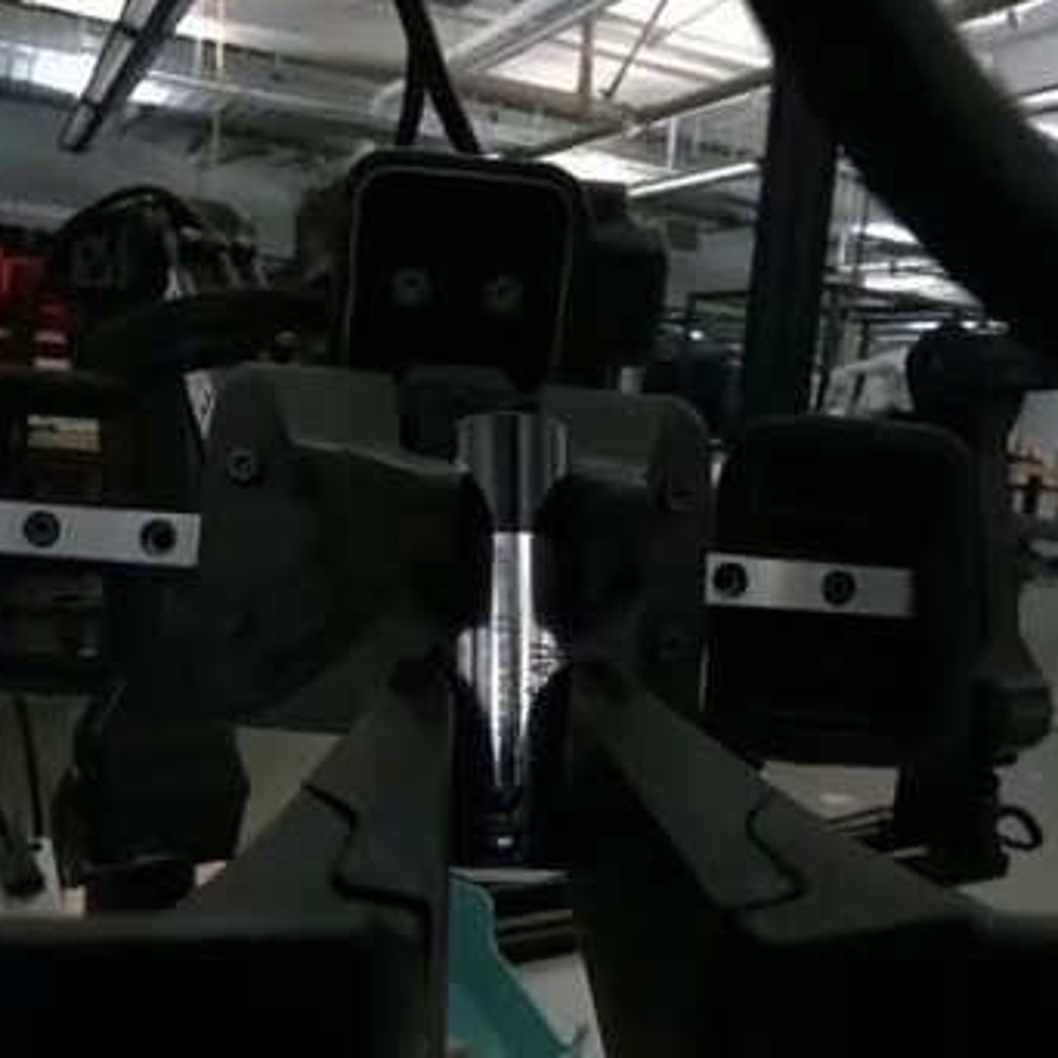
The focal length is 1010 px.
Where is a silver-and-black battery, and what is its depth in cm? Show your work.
Location: (511, 453)
Edge pixels: (511, 412), (511, 858)
Span in the image = 858 - 412 = 446 px
True span: about 4.6 cm
Depth = focal length * true span / span in the image = 1010 * 4.6 / 446 = 10.4 cm
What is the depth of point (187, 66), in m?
4.762
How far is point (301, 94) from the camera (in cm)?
498.1
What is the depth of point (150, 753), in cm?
47.2
